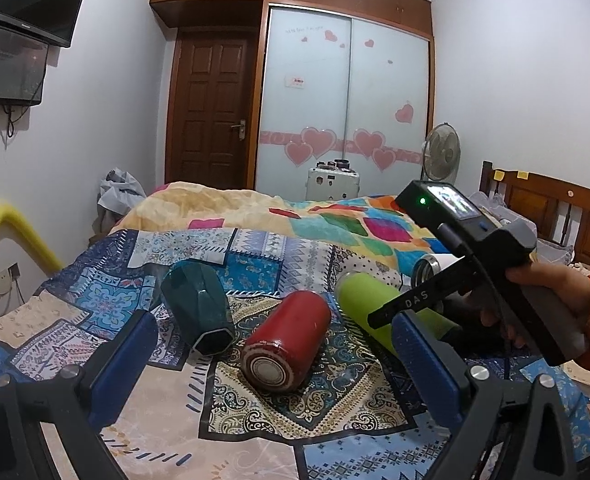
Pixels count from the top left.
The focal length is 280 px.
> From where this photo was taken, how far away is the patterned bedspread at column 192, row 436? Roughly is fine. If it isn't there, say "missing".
16 cm
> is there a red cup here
yes
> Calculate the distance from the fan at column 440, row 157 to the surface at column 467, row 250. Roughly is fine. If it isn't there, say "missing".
189 cm
